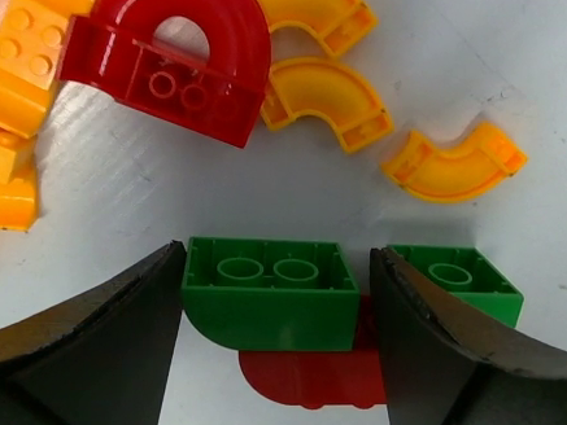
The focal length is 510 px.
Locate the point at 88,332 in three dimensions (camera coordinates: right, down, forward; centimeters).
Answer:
(-3.2, 2.0, 8.4)

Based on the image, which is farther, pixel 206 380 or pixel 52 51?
pixel 206 380

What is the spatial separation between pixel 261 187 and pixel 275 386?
57 millimetres

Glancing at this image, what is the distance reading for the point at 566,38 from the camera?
14.5cm

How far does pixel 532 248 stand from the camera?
172mm

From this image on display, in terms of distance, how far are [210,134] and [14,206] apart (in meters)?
0.062

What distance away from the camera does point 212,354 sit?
0.175 metres

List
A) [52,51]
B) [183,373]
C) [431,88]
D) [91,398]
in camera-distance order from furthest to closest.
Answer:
[183,373] → [431,88] → [52,51] → [91,398]

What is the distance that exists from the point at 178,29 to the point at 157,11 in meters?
0.010

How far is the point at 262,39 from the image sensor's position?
0.127 meters

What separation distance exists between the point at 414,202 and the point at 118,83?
94 millimetres

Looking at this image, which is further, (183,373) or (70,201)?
(183,373)

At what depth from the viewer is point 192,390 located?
0.590 ft

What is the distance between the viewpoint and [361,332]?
14.5 centimetres

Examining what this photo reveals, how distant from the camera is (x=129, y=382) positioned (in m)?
0.102

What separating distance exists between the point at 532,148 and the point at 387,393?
0.090m

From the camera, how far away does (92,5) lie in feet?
0.412

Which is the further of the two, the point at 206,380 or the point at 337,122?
the point at 206,380

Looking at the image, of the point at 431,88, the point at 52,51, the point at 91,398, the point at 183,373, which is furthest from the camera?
the point at 183,373

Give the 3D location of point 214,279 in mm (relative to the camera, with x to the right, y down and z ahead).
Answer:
(-19, 19, 144)

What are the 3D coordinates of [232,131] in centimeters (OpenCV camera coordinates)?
(-1.3, -2.1, 12.8)

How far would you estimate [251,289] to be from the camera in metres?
0.126

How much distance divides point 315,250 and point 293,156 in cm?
2.9
